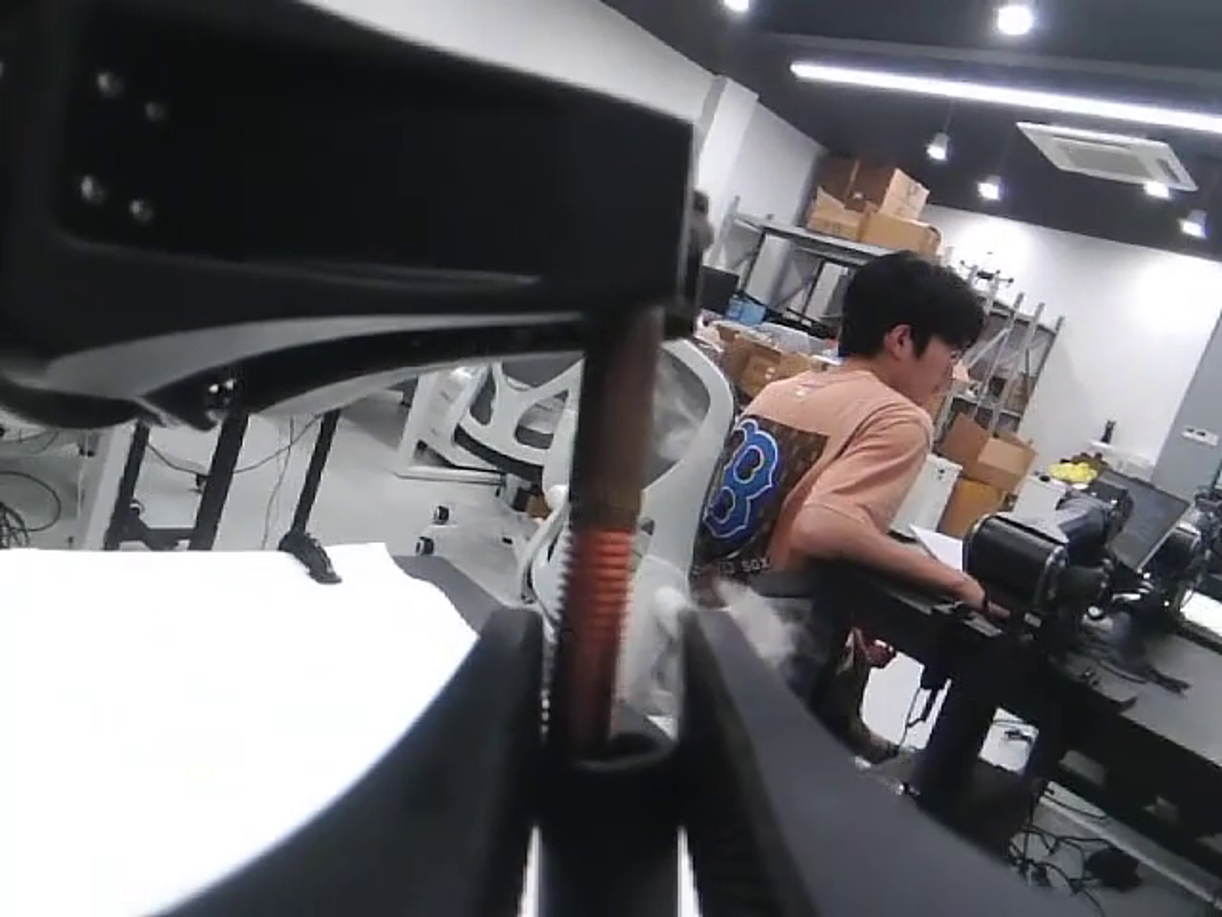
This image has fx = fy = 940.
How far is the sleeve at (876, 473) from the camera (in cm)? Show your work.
Actual span ≈ 12.2 cm
Endpoints: (842, 454), (907, 491)
Span in the image = √((907 - 842)² + (491 - 454)²) = 75 px
Depth = focal length × actual span / span in the image = 940 × 12.2 / 75 = 152.9 cm
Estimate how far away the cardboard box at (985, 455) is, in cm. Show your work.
Actual span ≈ 35.3 cm
Endpoints: (975, 481), (995, 435)
Span in the image = √((995 - 975)² + (481 - 435)²) = 50 px
Depth = focal length × actual span / span in the image = 940 × 35.3 / 50 = 663.6 cm
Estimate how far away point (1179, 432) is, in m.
6.215
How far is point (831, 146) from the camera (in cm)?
755.1
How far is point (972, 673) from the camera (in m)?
1.303
